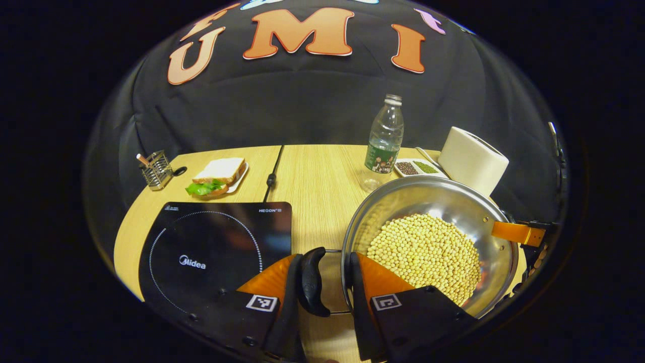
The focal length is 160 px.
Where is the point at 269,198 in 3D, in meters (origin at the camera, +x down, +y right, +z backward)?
(0.035, -0.112, -0.325)

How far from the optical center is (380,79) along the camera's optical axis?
16.60 inches

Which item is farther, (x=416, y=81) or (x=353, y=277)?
(x=416, y=81)

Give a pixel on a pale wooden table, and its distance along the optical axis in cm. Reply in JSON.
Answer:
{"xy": [322, 176], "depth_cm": 39.9}

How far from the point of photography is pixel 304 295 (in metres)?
0.085

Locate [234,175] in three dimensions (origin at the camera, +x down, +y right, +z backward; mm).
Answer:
(-21, -203, -330)

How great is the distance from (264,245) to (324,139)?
50.0 centimetres

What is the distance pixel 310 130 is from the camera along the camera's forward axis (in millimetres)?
556

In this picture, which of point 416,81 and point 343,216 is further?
point 416,81

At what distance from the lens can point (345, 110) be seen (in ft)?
1.658

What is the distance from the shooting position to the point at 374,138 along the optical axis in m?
0.259

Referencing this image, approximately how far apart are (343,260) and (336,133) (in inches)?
20.97

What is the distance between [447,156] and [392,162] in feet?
0.934

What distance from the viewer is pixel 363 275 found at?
0.091 meters

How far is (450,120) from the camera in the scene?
0.507m

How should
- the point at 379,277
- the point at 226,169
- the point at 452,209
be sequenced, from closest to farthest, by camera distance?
the point at 379,277, the point at 452,209, the point at 226,169

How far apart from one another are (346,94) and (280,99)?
0.225 metres

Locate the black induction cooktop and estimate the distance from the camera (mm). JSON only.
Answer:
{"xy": [211, 247], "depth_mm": 160}

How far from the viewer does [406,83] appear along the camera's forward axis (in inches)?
16.65
